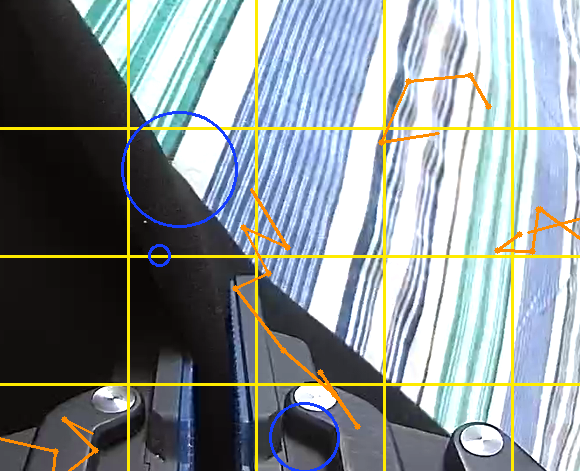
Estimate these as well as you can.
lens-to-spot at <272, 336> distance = 10.4 cm
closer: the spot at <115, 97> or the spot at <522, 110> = the spot at <115, 97>
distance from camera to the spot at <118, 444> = 7.6 cm
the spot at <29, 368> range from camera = 13.0 cm
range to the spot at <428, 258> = 23.3 cm
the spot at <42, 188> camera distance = 13.5 cm
